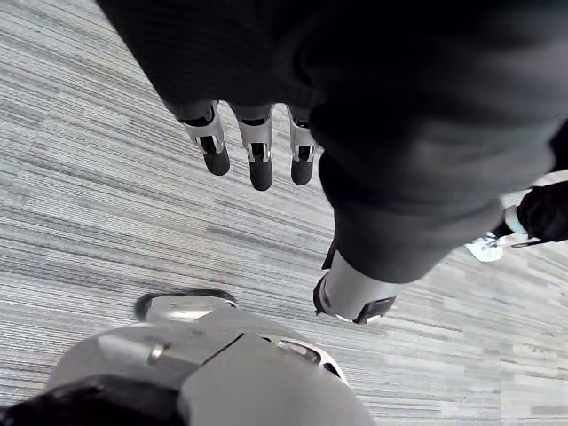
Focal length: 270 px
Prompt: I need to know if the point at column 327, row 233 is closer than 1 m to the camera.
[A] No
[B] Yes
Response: B

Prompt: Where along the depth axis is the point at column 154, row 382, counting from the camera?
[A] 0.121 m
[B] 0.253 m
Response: A

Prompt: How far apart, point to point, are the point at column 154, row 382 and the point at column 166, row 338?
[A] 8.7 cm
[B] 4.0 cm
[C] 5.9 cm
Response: B

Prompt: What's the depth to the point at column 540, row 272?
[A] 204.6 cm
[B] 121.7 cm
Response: B

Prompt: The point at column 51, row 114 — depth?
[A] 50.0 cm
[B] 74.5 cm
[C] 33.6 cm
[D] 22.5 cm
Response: A

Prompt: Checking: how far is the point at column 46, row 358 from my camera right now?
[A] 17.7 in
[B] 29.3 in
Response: A

